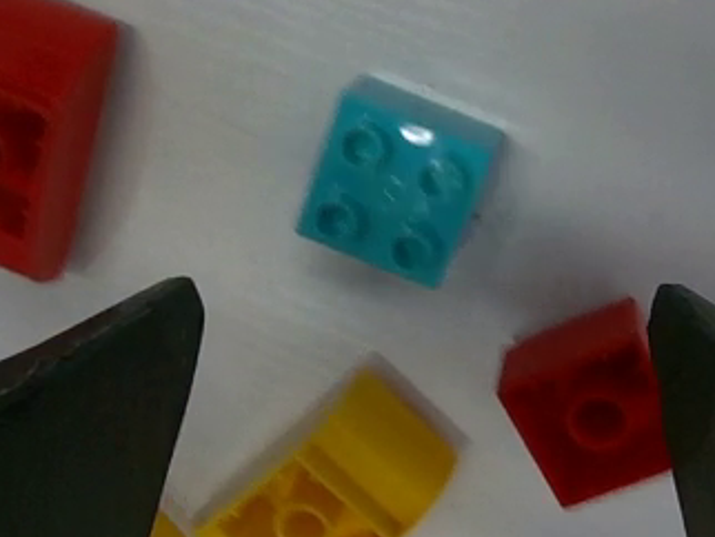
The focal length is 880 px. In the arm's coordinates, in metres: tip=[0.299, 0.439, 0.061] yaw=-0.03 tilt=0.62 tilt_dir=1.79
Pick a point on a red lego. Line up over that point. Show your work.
Red lego: pixel (14, 58)
Where the gripper would land: (447, 261)
Gap right in the image ≈ -0.086 m
Gap up in the image ≈ 0.038 m
Image right, in the arm's axes = (cos(yaw), sin(yaw)) = (cos(-0.03), sin(-0.03)) = (1.000, -0.030)
Image up, in the arm's axes = (-sin(yaw), cos(yaw)) = (0.030, 1.000)
Move = gap right × image right + gap up × image up = -0.086 × (1.000, -0.030) + 0.038 × (0.030, 1.000) = (-0.085, 0.041) m
Target = tip + move = (0.299, 0.439) + (-0.085, 0.041) = (0.214, 0.480) m
Distance to move = √((-0.085)² + 0.041²) = 0.094 m
Lined up already (within 0.02 m)? 0.094 ≥ 0.02, so no
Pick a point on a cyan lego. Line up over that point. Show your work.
Cyan lego: pixel (403, 174)
Where the gripper would land: (447, 261)
Gap right in the image ≈ -0.010 m
Gap up in the image ≈ 0.017 m
Image right, in the arm's axes = (cos(yaw), sin(yaw)) = (cos(-0.03), sin(-0.03)) = (1.000, -0.030)
Image up, in the arm's axes = (-sin(yaw), cos(yaw)) = (0.030, 1.000)
Move = gap right × image right + gap up × image up = -0.010 × (1.000, -0.030) + 0.017 × (0.030, 1.000) = (-0.009, 0.017) m
Target = tip + move = (0.299, 0.439) + (-0.009, 0.017) = (0.290, 0.456) m
Distance to move = √((-0.009)² + 0.017²) = 0.019 m
Lined up already (within 0.02 m)? 0.019 < 0.02, so yes
